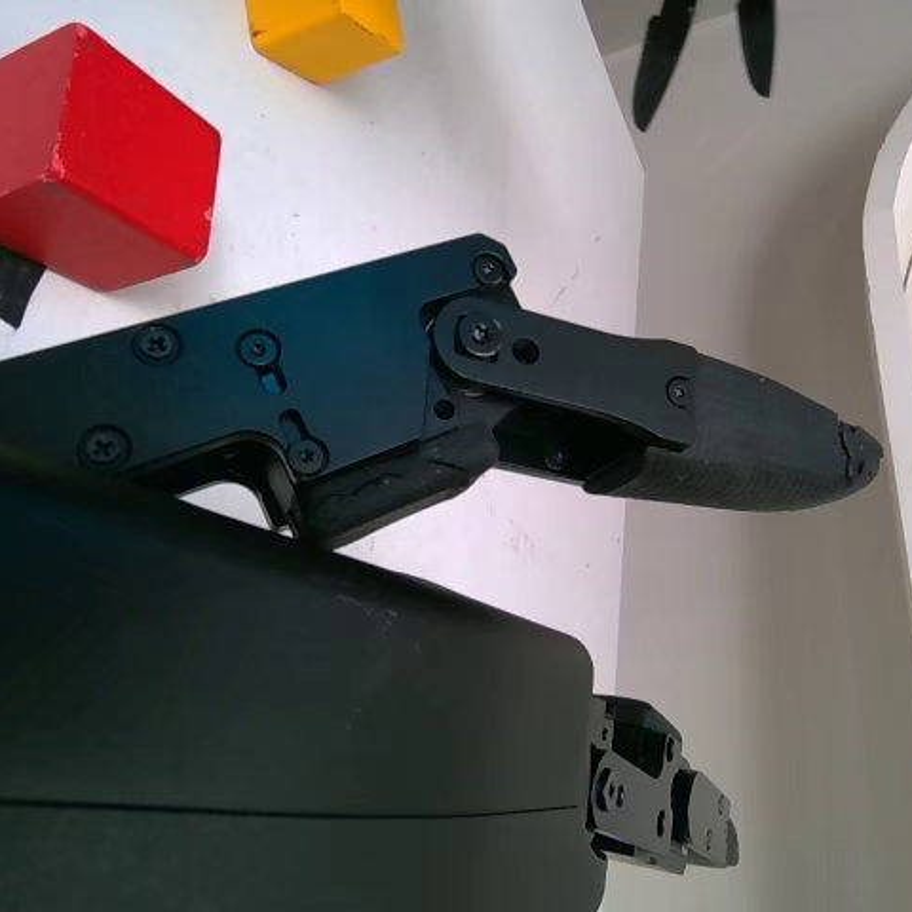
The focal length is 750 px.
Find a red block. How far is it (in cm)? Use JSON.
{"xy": [84, 160], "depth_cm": 19.1}
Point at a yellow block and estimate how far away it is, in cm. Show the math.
Position in the image: (323, 35)
Edge pixels: (253, 42), (401, 42)
Apparent span = 401 - 253 = 148 px
Real span: about 6.4 cm
Distance = focal length * real span / apparent span = 750 * 6.4 / 148 = 32.4 cm
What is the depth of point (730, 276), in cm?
98.1
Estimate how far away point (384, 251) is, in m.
0.399
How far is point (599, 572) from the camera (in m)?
0.631
